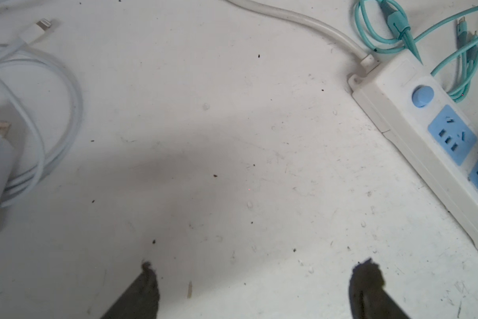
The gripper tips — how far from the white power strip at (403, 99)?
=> Around 16.8 cm to the white power strip at (403, 99).
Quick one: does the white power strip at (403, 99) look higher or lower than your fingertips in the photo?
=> In the photo, the white power strip at (403, 99) appears higher than the fingertips.
